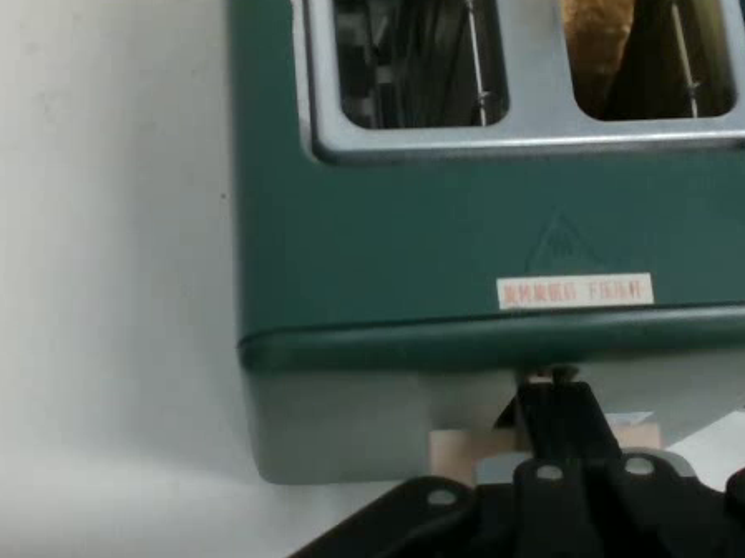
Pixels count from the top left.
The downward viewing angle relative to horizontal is 68 degrees.
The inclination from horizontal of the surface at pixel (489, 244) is 2 degrees.
